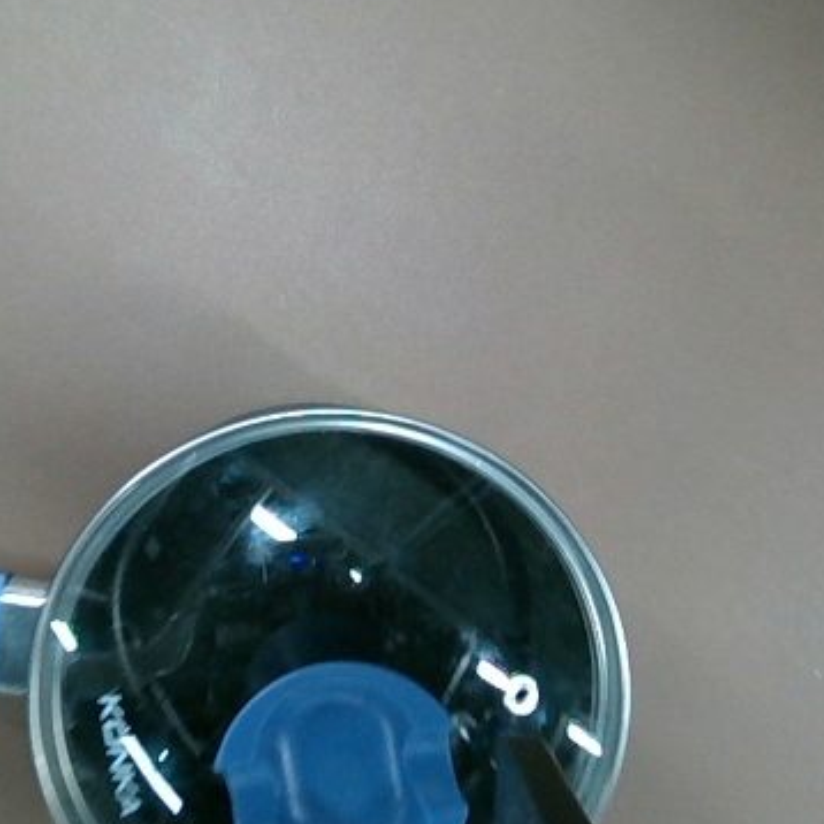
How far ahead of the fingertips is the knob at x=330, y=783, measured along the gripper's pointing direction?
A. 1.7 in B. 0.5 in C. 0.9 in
A
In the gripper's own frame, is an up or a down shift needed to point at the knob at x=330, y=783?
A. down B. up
A
